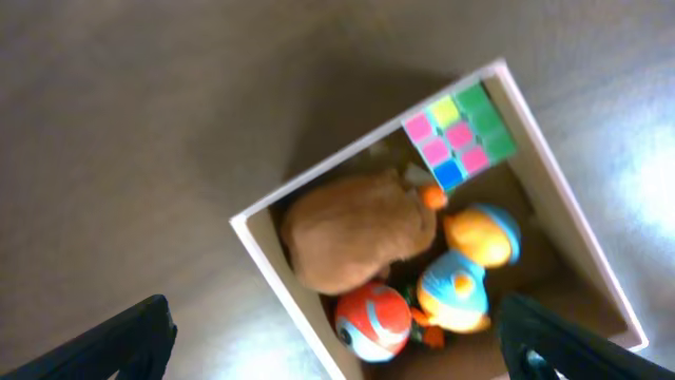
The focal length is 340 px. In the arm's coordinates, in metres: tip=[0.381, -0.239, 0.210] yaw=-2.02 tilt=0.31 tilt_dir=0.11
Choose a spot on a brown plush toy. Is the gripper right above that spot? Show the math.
Brown plush toy: at (360, 225)
Spot straight below the gripper: (371, 199)
Offset right in the image ≈ -0.007 m
Offset up in the image ≈ -0.017 m
Image right, in the arm's axes = (cos(yaw), sin(yaw)) = (cos(-2.02), sin(-2.02)) = (-0.434, -0.901)
Image up, in the arm's axes = (-sin(yaw), cos(yaw)) = (0.901, -0.434)
Move = offset right · image right + offset up · image up = -0.007 · (-0.434, -0.901) + (-0.017) · (0.901, -0.434) = (-0.012, 0.014) m
New position = tip + move = (0.381, -0.239) + (-0.012, 0.014) = (0.369, -0.225) m
Distance to move = √((-0.012)² + 0.014²) = 0.018 m
Lined up (within 0.02 m)? 0.018 < 0.02, so yes
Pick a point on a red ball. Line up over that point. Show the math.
Red ball: at (373, 320)
Spot straight below the gripper: (371, 199)
Offset right in the image ≈ 0.005 m
Offset up in the image ≈ -0.088 m
Image right, in the arm's axes = (cos(yaw), sin(yaw)) = (cos(-2.02), sin(-2.02)) = (-0.434, -0.901)
Image up, in the arm's axes = (-sin(yaw), cos(yaw)) = (0.901, -0.434)
Move = offset right · image right + offset up · image up = 0.005 · (-0.434, -0.901) + (-0.088) · (0.901, -0.434) = (-0.081, 0.034) m
New position = tip + move = (0.381, -0.239) + (-0.081, 0.034) = (0.300, -0.205) m
Distance to move = √((-0.081)² + 0.034²) = 0.088 m
Lined up to begin with (within 0.02 m)? 0.088 ≥ 0.02, so no
